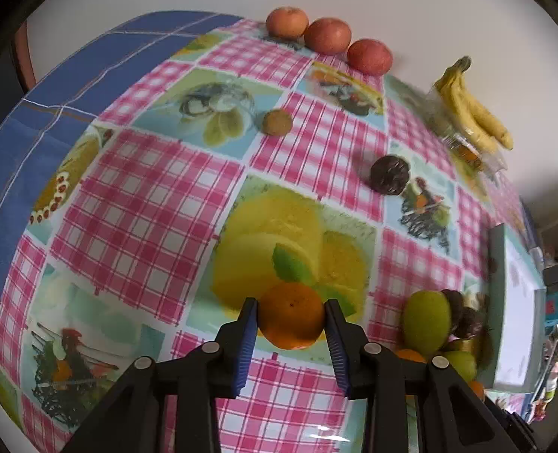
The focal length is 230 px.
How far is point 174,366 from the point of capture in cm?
6.4

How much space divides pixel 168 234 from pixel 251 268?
5.9cm

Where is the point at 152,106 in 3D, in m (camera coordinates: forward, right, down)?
(0.176, -0.122, -0.118)

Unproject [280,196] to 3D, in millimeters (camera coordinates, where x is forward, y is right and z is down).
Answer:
(168, 1, -22)

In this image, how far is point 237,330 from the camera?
8.2cm

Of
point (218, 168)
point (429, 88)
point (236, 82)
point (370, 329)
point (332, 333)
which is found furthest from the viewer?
point (429, 88)

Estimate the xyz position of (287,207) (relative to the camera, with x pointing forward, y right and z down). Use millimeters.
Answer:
(166, 6, -14)

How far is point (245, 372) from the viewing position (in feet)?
0.24

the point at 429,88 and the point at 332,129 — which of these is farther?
the point at 429,88

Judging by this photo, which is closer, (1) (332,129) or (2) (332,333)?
(2) (332,333)

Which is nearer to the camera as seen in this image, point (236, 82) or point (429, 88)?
point (236, 82)

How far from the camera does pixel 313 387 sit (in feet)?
0.39

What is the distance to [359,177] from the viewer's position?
19.8 cm

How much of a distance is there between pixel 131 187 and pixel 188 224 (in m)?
0.06

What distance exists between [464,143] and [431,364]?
36.5cm

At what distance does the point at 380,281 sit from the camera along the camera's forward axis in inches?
6.37

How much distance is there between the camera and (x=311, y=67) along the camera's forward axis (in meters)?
0.26

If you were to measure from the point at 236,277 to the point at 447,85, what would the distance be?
38.8 centimetres

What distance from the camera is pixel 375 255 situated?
0.17 metres

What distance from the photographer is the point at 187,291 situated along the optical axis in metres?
0.13

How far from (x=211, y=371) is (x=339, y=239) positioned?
130 mm

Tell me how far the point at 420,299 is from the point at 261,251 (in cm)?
11.8

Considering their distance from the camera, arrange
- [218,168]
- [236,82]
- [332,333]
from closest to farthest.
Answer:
[332,333], [218,168], [236,82]
